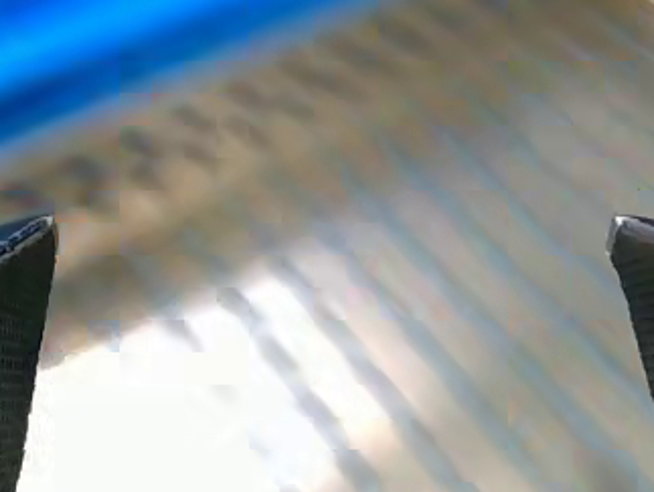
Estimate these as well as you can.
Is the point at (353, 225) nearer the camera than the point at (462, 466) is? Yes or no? No
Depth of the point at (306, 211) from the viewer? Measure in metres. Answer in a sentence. In this image, the depth of the point at (306, 211) is roughly 0.202 metres.
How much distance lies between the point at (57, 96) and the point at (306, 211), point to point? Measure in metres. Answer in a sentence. The point at (57, 96) and the point at (306, 211) are 0.071 metres apart.
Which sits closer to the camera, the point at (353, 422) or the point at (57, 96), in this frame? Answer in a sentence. Weighing the point at (353, 422) against the point at (57, 96) for camera distance, the nearer is the point at (353, 422).
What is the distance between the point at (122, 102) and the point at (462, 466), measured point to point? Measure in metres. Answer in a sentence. The point at (462, 466) lies at a distance from the point at (122, 102) of about 0.128 metres.
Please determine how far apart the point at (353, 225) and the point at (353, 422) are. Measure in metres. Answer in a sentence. The straight-line distance between the point at (353, 225) and the point at (353, 422) is 0.050 metres.
